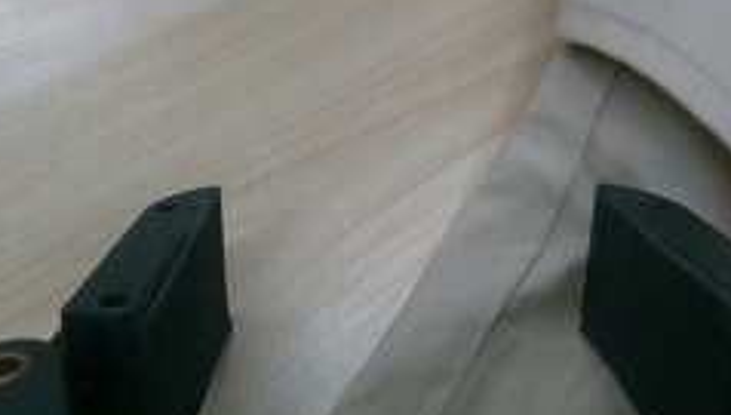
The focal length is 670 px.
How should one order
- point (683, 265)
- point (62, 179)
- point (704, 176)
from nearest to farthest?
point (683, 265) < point (704, 176) < point (62, 179)

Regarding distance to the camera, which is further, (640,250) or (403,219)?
(403,219)

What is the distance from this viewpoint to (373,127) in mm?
124

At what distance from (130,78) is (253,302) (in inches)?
2.05

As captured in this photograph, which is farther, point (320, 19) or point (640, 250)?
point (320, 19)

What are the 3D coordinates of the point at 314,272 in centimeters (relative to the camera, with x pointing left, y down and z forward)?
(0.9, 1.1, 11.2)

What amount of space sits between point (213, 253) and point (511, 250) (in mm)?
41

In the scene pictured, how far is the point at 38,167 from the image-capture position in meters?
0.12

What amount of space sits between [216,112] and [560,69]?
0.205 feet

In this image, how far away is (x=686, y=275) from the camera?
0.07m

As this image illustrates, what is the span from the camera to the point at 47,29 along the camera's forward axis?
0.13 metres

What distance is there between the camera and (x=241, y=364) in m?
0.10

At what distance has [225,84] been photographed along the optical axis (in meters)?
0.13

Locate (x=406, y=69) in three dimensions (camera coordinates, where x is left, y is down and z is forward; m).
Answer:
(-0.008, -0.027, 0.130)

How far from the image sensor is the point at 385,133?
124 millimetres

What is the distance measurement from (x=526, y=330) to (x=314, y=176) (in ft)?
0.15

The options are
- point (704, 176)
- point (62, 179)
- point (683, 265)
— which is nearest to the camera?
point (683, 265)

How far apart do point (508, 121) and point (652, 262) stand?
53mm

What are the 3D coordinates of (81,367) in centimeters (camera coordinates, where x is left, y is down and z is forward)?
(2.9, 1.6, 6.7)

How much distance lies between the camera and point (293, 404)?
10.3 cm

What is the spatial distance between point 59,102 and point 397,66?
0.07 metres

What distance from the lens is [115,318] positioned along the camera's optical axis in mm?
65
